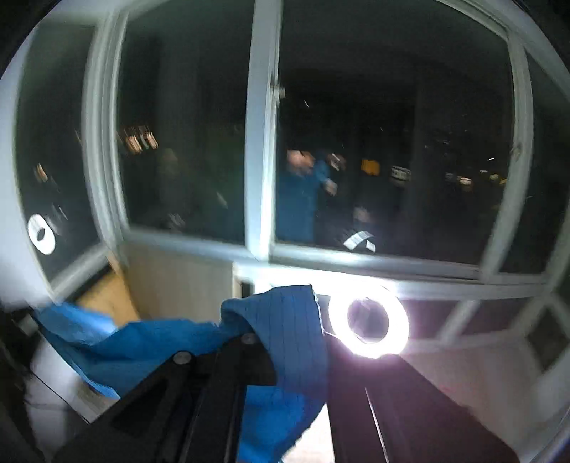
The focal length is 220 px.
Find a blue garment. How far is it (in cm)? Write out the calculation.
Location: (298, 190)
Endpoints: (276, 197), (317, 202)
Apparent span = sqrt((317 - 276)^2 + (202 - 197)^2) = 41 px
True span ≈ 12.4 cm
Distance from the camera = focal length * true span / apparent span = 220 * 12.4 / 41 = 66.5 cm
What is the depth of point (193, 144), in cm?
60.9
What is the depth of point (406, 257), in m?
0.67
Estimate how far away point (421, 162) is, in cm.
52.1
